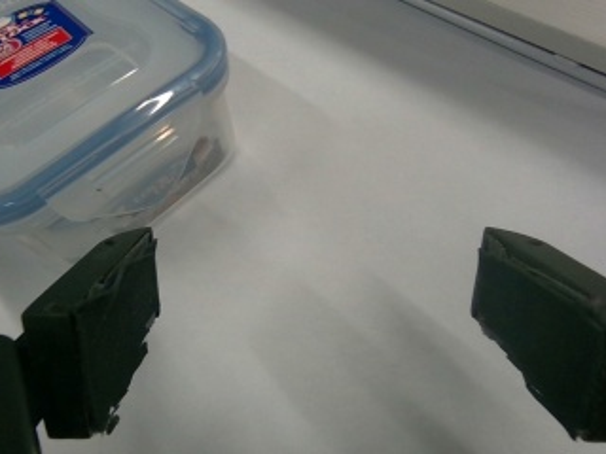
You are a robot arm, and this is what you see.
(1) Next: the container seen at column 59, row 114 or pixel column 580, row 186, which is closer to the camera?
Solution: The container seen at column 59, row 114
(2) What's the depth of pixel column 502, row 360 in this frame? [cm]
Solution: 12cm
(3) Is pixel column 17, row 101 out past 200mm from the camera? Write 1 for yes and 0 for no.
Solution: 0
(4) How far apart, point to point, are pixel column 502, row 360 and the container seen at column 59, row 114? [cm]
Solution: 15cm
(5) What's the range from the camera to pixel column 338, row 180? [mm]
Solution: 159mm
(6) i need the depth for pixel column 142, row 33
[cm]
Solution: 13cm
